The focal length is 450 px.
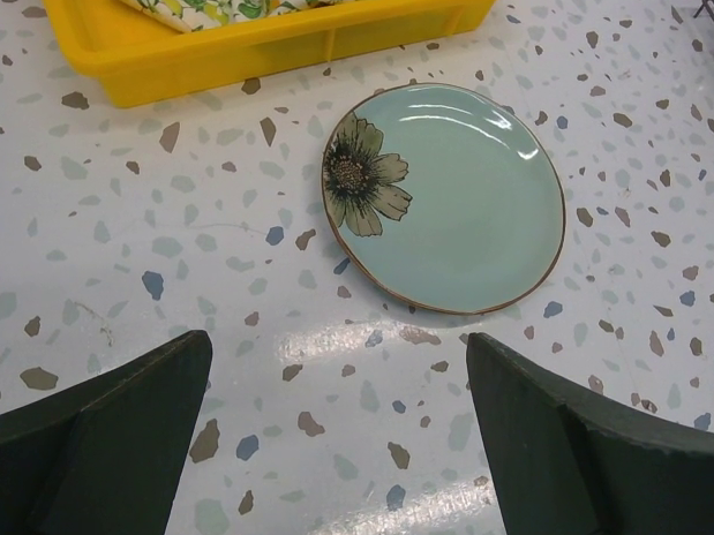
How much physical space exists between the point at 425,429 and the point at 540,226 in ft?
0.600

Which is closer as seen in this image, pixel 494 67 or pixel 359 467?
pixel 359 467

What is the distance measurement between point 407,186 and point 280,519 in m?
0.250

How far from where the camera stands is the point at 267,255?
1.062 feet

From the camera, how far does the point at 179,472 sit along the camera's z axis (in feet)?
0.401

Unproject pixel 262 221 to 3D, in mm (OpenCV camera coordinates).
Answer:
(-69, -33, 331)

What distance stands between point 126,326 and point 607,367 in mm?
351

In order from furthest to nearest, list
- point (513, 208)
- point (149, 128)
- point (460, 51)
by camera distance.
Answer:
point (460, 51), point (513, 208), point (149, 128)

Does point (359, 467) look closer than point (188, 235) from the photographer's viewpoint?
Yes

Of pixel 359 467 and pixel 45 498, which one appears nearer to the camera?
pixel 45 498

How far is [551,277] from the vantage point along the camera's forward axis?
362mm

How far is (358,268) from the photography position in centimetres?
33.3

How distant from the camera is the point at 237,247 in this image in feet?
1.055

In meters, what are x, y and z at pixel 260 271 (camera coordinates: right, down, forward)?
(-0.068, 0.003, 0.319)

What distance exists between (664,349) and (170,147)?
0.423 meters

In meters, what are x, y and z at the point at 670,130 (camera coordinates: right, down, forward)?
(0.318, -0.138, 0.446)

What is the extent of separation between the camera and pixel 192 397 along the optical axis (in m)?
0.131

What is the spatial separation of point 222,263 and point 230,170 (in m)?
0.075

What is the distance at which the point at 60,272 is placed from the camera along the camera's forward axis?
0.963 ft

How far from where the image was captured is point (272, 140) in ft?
1.167

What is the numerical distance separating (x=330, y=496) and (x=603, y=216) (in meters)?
0.323

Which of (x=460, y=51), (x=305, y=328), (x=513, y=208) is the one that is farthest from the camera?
(x=460, y=51)

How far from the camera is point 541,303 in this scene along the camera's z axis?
0.353m
